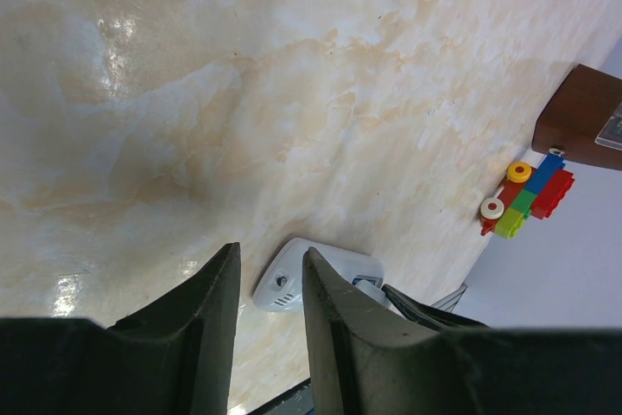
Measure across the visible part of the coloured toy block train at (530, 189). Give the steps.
Physical size ≈ 13.5 cm
Edges: (497, 234), (557, 154)
Apparent size = √((557 - 497)² + (234 - 154)²) = 100 px
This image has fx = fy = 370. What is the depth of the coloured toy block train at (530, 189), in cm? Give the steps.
Depth = focal length · physical size / apparent size = 370 · 13.5 / 100 = 50.0 cm
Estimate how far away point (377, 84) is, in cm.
19.1
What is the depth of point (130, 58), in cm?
10.2
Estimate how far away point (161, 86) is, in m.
0.112
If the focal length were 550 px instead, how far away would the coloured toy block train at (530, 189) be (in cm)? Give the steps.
Depth = focal length · physical size / apparent size = 550 · 13.5 / 100 = 74.2 cm
